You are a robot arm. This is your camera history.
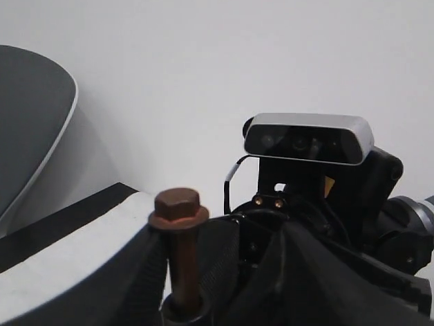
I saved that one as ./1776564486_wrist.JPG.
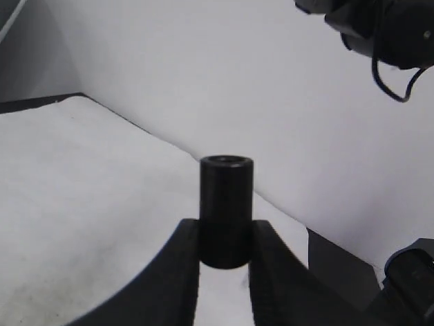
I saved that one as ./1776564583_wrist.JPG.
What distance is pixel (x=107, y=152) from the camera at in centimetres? around 63.0 centimeters
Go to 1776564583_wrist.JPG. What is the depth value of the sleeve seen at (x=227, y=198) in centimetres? around 10.7 centimeters
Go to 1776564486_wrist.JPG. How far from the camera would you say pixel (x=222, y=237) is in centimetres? around 18.1 centimeters
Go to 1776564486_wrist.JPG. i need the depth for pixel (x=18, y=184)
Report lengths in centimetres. around 71.9 centimeters
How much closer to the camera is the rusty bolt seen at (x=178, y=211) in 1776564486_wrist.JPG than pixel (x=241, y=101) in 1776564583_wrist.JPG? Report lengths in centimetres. 59.3 centimeters
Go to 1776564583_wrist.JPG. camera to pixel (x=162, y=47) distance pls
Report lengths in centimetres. around 70.9 centimeters
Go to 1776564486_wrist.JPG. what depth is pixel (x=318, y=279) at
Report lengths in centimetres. around 8.8 centimeters
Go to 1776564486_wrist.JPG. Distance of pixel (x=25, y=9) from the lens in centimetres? around 80.7 centimeters
